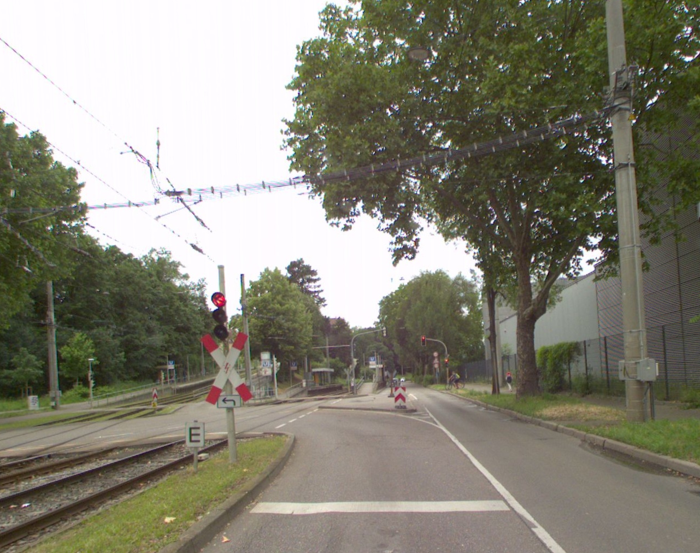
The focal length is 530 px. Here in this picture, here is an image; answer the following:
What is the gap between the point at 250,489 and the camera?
252 inches

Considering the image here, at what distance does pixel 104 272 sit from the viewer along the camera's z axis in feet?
228

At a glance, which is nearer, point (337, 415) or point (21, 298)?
point (337, 415)

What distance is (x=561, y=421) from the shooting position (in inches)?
579

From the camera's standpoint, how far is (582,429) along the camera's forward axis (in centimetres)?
1217

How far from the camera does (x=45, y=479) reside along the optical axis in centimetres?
1032

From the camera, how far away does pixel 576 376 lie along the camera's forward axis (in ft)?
84.1

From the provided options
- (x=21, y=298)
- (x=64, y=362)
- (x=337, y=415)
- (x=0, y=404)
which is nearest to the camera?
(x=337, y=415)

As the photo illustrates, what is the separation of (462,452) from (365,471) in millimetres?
2893

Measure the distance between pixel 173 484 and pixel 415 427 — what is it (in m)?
9.44

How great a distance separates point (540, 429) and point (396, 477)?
27.0ft

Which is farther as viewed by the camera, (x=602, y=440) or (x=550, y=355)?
(x=550, y=355)

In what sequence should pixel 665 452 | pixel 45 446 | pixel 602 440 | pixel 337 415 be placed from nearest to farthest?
pixel 665 452 < pixel 602 440 < pixel 45 446 < pixel 337 415

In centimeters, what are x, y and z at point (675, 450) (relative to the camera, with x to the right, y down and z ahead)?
(540, 279, 804)

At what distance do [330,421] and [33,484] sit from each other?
10.4 metres

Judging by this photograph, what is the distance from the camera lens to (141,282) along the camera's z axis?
71918mm

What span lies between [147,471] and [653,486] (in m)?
9.17

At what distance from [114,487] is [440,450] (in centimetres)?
600

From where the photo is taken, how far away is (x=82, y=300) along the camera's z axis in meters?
63.1

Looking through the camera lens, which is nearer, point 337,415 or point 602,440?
point 602,440

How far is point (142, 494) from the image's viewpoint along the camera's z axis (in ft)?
23.4

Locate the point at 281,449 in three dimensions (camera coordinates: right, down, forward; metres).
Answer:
(-1.34, 3.39, 10.18)

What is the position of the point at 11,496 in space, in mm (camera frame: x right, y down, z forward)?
(-5148, 3323, 8017)
